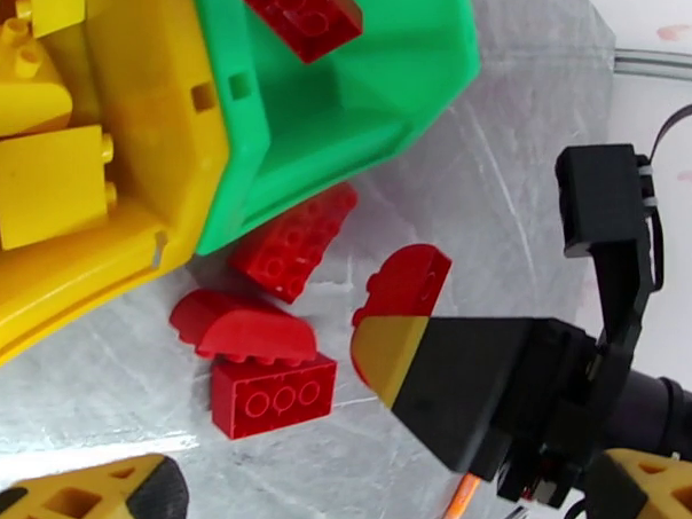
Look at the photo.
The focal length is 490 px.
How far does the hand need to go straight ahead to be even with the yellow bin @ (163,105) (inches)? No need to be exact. 2
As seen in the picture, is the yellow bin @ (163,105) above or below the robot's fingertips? above
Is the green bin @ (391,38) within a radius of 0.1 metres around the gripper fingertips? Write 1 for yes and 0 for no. 0
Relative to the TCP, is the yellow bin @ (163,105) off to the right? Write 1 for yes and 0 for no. 0
